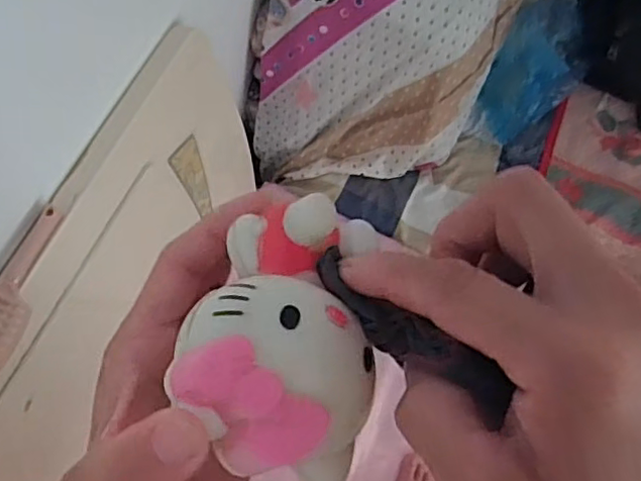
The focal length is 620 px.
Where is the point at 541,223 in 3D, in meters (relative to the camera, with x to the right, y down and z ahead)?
(0.063, -0.005, 0.182)

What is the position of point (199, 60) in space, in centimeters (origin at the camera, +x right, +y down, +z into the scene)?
(-18.8, -27.8, 94.1)

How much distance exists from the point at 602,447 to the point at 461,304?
48mm

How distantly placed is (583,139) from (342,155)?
66.6 centimetres

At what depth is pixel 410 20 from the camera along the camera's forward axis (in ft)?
3.961

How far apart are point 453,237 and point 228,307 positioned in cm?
7.5

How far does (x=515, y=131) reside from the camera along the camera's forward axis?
1.570m

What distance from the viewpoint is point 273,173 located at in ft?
5.278

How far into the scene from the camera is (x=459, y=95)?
134.1 centimetres

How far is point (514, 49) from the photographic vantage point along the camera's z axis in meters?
1.479

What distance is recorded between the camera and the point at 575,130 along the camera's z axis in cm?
167.7

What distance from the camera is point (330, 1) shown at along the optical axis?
1.205 metres

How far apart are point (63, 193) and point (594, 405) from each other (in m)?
0.794

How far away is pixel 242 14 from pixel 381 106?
0.355 meters

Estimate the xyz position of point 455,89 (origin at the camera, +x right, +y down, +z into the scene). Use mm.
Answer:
(280, -318, 1314)

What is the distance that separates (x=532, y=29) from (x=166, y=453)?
146.5 centimetres

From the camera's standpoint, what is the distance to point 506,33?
4.759 ft

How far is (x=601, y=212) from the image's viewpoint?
4.963 ft
